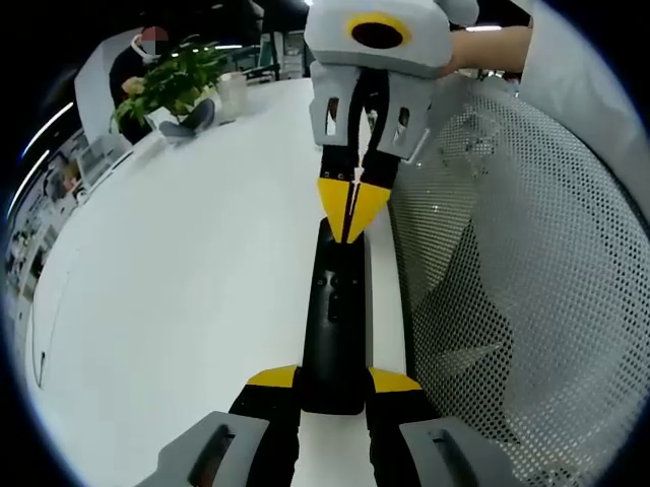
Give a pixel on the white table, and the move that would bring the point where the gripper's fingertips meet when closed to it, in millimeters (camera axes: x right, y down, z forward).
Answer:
(184,284), offset (-139, -29, 38)

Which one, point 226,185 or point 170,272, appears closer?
point 170,272

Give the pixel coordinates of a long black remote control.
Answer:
[334, 315]

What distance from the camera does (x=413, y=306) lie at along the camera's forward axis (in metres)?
0.160

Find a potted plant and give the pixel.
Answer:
(168, 79)

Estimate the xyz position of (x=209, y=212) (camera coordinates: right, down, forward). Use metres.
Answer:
(-0.150, -0.057, 0.218)

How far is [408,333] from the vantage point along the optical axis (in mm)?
147

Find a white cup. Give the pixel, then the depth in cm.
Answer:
(232, 91), 37.4 cm

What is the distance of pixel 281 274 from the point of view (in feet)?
0.560

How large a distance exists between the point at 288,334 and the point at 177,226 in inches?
7.72

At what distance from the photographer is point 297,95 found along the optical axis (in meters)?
0.585

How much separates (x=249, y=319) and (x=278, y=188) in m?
0.158

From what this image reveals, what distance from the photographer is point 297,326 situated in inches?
5.75

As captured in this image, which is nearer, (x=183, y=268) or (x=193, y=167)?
(x=183, y=268)

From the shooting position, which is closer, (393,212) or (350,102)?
(350,102)

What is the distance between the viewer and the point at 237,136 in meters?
0.358

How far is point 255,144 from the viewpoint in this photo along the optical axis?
322 mm

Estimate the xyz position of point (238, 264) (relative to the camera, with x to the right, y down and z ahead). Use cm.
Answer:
(-8.7, 0.3, 17.6)

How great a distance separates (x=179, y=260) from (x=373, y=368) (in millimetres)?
205

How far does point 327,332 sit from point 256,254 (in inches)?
3.81

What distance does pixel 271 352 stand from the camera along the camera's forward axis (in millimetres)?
134
